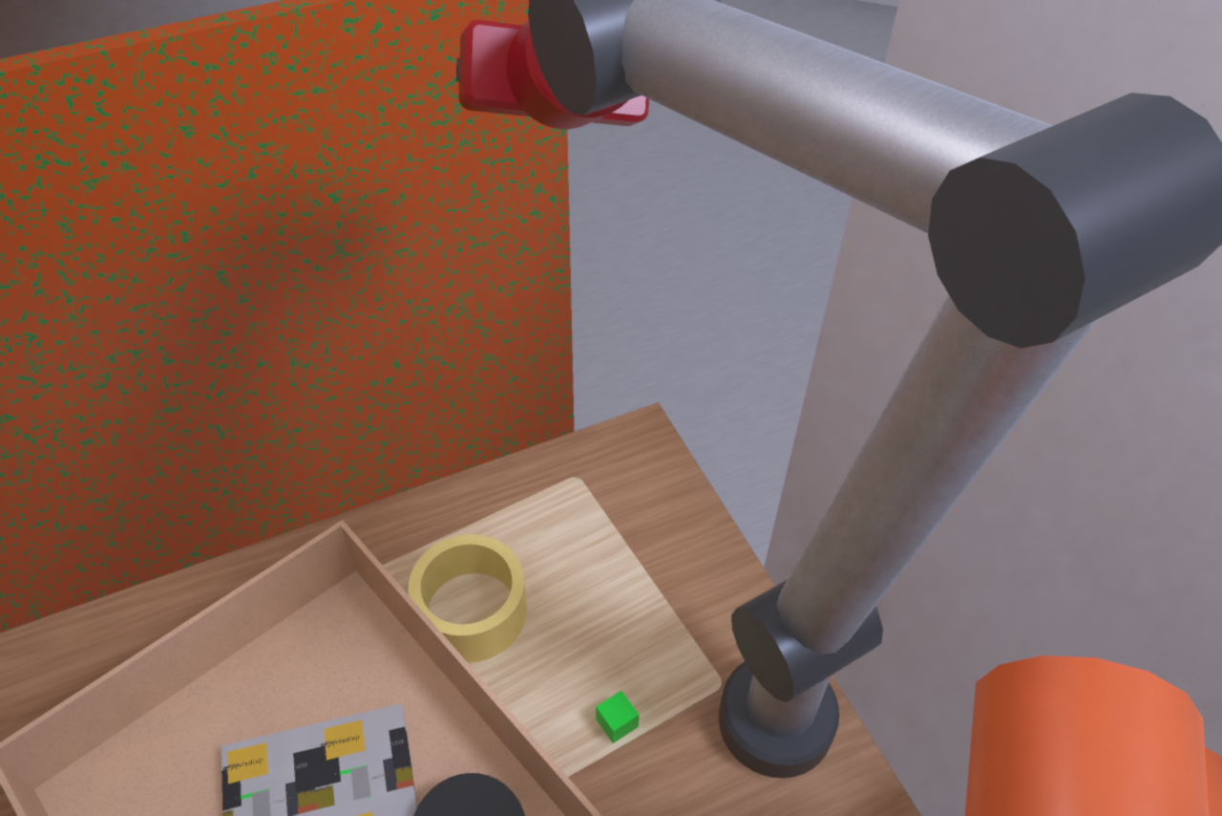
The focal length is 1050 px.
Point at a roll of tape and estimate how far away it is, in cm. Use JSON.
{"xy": [467, 562], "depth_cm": 91.9}
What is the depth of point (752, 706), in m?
0.802
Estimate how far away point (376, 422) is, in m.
1.287
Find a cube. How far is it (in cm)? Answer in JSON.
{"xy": [617, 717], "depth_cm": 82.4}
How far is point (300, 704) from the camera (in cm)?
85.2
